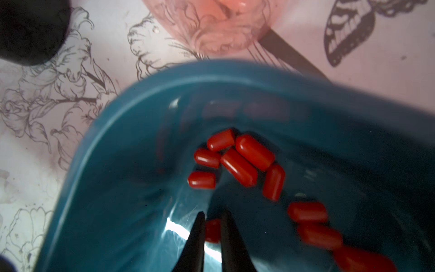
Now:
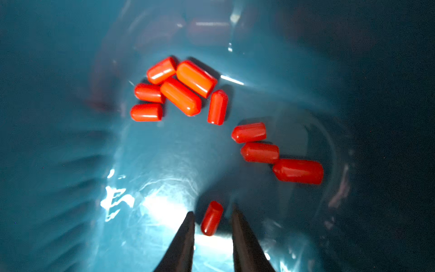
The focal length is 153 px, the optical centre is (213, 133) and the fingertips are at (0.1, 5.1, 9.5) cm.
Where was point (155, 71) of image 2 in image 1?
[215, 141]
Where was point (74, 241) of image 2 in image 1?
out of view
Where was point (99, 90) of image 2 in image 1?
[162, 155]
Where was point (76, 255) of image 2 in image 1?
out of view
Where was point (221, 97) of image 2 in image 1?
[278, 173]
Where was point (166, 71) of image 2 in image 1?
[226, 142]
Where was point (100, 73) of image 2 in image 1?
[163, 138]
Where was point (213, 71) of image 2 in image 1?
[272, 146]
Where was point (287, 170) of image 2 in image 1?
[352, 262]
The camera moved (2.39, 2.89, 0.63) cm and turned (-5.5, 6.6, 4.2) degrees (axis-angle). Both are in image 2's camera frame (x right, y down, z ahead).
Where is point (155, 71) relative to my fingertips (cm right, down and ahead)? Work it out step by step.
Same point in image 1: (215, 141)
Lens distortion: small, but non-square pixels can throw off triangulation
Estimated depth ≈ 8.7 cm
Right of the camera ≈ -3.3 cm
Down from the camera ≈ -3.3 cm
Offset = (right, down, depth) - fingertips = (-3.3, -3.3, 8.7) - (0.1, 5.1, 9.5) = (-3.4, -8.4, -0.8) cm
Between the fingers? no
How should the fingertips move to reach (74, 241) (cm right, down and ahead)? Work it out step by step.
Same point in image 1: out of view, so can't triangulate
Estimated depth ≈ 9.9 cm
Right of the camera ≈ -9.1 cm
Down from the camera ≈ 6.6 cm
Offset = (right, down, depth) - fingertips = (-9.1, 6.6, 9.9) - (0.1, 5.1, 9.5) = (-9.2, 1.5, 0.4) cm
Between the fingers? no
